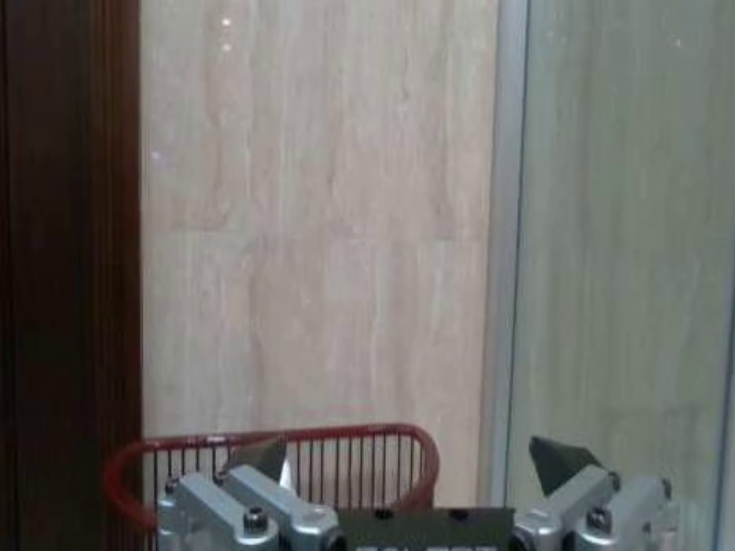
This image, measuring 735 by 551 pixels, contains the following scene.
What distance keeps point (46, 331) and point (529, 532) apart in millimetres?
825

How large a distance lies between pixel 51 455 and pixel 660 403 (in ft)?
2.755

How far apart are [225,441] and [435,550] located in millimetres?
605

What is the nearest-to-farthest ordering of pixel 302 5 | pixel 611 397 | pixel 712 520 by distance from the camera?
pixel 712 520 < pixel 611 397 < pixel 302 5

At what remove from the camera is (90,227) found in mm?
666

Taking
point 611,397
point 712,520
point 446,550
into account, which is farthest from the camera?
point 611,397

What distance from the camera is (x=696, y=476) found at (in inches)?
18.80

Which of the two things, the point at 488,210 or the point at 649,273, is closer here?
the point at 649,273

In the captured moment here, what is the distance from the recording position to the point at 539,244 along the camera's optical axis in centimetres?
72.2

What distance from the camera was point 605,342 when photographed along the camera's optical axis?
0.603 metres

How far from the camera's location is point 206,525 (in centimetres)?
13.7

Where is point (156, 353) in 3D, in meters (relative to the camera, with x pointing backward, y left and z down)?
(-0.704, 0.288, 0.081)

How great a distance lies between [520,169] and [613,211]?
0.600 feet

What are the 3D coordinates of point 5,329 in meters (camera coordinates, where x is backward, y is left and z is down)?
(-0.757, 0.530, 0.060)

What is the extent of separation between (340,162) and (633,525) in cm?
64.3

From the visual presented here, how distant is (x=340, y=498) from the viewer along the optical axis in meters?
0.749

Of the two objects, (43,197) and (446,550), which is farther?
(43,197)

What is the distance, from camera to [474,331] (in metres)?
0.803

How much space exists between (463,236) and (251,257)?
321mm

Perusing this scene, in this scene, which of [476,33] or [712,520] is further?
[476,33]

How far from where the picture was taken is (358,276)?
2.492 ft

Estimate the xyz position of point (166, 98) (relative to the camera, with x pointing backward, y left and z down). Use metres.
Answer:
(-0.686, 0.267, -0.176)

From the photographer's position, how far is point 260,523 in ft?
0.412
